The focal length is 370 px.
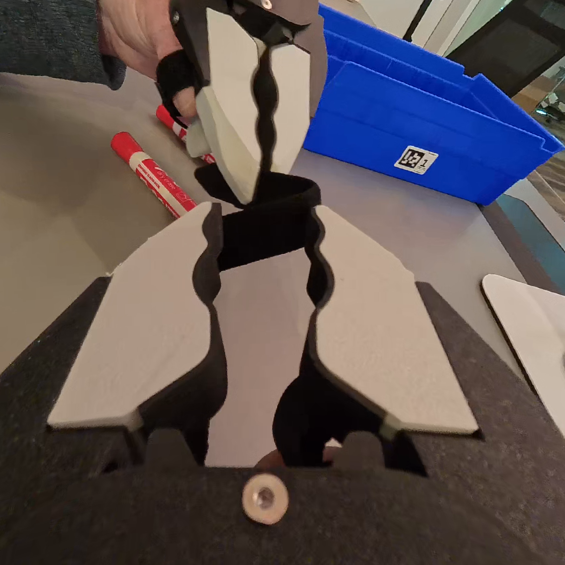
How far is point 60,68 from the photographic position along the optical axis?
24.2 centimetres

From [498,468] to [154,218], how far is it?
9.51 inches

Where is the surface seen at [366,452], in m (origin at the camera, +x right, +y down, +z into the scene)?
(0.012, 0.025, 0.062)

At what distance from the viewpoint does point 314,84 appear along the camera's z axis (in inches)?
7.83

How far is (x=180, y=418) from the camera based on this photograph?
2.81 inches

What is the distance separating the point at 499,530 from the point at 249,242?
0.354 ft

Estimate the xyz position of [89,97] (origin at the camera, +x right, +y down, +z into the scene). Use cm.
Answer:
(-17.6, -17.0, 31.1)

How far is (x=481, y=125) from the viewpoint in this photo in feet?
1.260

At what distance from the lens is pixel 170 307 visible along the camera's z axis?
83 mm

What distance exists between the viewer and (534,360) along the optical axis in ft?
1.046

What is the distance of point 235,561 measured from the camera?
47 mm

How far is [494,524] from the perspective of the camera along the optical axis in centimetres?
5.3

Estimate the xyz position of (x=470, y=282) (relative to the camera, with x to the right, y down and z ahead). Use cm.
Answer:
(17.3, -0.4, 36.3)

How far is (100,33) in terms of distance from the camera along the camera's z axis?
0.736 ft
